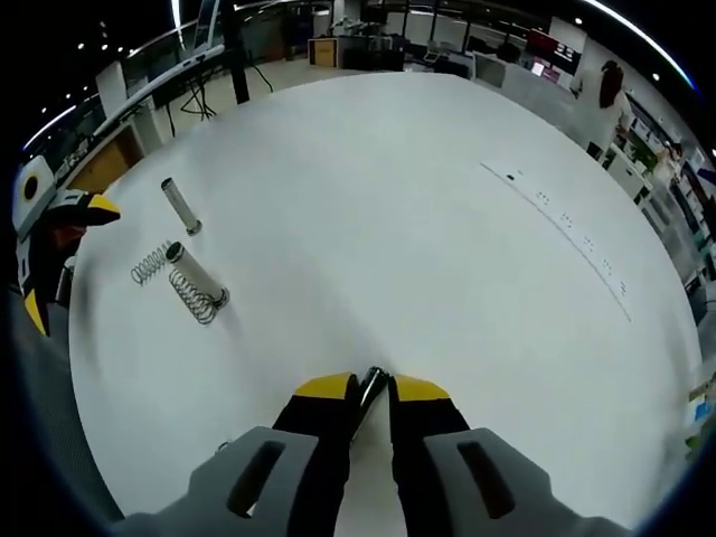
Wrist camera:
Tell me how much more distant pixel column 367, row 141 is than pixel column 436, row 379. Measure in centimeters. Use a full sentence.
The range offset of pixel column 367, row 141 beyond pixel column 436, row 379 is 12.7cm.
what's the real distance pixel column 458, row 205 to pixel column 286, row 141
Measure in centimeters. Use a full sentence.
The distance from pixel column 458, row 205 to pixel column 286, row 141 is 21.5cm.
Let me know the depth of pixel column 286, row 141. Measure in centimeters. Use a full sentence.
Looking through the camera, pixel column 286, row 141 is about 25.0cm away.
